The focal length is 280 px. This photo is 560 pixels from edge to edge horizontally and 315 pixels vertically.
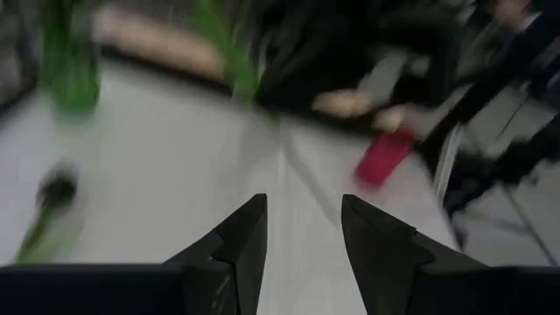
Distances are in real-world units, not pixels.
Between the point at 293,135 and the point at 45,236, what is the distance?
0.395 meters

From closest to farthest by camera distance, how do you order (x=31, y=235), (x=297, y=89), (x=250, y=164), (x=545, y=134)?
(x=297, y=89) → (x=31, y=235) → (x=250, y=164) → (x=545, y=134)

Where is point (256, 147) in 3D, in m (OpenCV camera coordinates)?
(-0.044, -0.022, 0.497)

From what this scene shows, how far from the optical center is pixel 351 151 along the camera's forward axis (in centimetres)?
57.6

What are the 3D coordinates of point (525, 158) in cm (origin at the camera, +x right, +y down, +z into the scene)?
(58.0, -0.3, 66.7)

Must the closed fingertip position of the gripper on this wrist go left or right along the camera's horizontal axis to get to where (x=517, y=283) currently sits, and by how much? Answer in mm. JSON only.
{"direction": "right", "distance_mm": 21}

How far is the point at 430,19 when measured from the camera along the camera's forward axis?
0.158 m

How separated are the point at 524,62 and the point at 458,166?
0.252 meters

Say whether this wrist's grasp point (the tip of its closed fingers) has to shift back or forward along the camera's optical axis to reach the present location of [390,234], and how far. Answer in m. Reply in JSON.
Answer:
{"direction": "back", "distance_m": 0.037}

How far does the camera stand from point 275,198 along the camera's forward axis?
0.436 meters

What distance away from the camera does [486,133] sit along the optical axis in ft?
9.646

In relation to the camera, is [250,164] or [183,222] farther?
[250,164]

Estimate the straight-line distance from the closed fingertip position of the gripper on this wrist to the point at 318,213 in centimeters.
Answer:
34.4

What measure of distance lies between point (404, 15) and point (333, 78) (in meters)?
0.060

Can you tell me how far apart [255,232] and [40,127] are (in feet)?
1.487

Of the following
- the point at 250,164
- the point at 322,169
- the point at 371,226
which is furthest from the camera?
the point at 322,169

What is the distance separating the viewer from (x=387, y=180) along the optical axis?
1.803 feet

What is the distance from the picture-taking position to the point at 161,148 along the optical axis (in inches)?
16.88

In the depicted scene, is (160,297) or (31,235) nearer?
(160,297)

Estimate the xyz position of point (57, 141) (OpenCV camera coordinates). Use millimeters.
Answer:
(-304, -26, 380)

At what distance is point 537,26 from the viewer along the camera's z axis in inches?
17.54

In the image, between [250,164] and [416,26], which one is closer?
[416,26]

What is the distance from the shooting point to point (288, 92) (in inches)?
8.12

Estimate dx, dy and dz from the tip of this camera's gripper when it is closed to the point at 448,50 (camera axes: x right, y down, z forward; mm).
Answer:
(86, -83, 53)

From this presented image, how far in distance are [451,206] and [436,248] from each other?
0.786 metres

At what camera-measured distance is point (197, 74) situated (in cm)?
56.2

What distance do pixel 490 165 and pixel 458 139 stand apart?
20.4 cm
